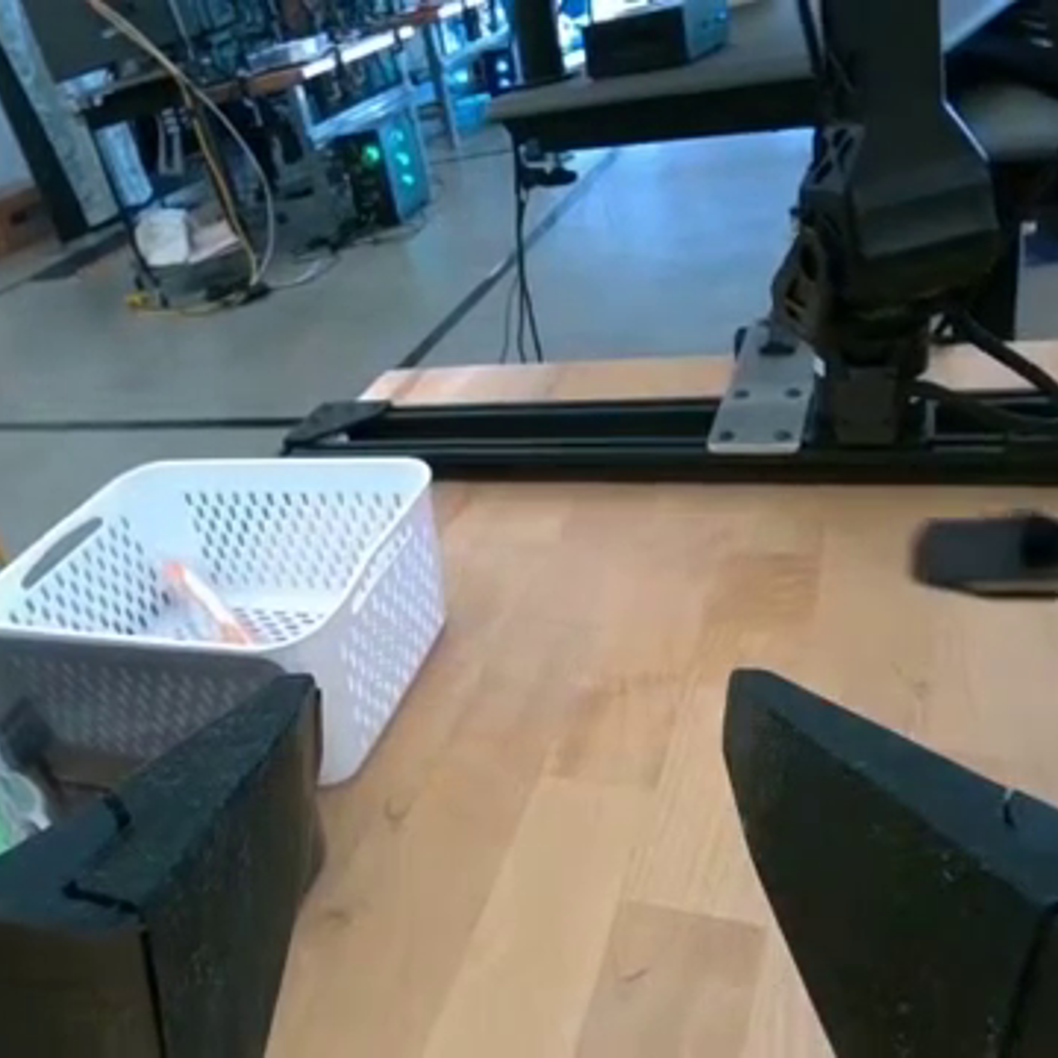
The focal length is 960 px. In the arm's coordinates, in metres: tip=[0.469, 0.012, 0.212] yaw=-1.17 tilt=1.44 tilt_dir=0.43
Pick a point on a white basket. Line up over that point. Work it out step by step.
White basket: at (307, 533)
Going straight down, the gripper lands: below the picture
Gap right in the picture: about -0.109 m
Gap up in the picture: about 0.364 m
Picture right, in the arm's axes = (cos(yaw), sin(yaw)) = (cos(-1.17), sin(-1.17)) = (0.390, -0.921)
Picture up, in the arm's axes = (-sin(yaw), cos(yaw)) = (0.921, 0.390)
Move = gap right * picture right + gap up * picture up = -0.109 * (0.390, -0.921) + 0.364 * (0.921, 0.390) = (0.293, 0.242) m
Goal = tip + move = (0.469, 0.012) + (0.293, 0.242) = (0.762, 0.254) m
Distance to move = sqrt(0.293^2 + 0.242^2) = 0.380 m
Lined up before moving (within 0.02 m)? 0.380 >= 0.02, so no
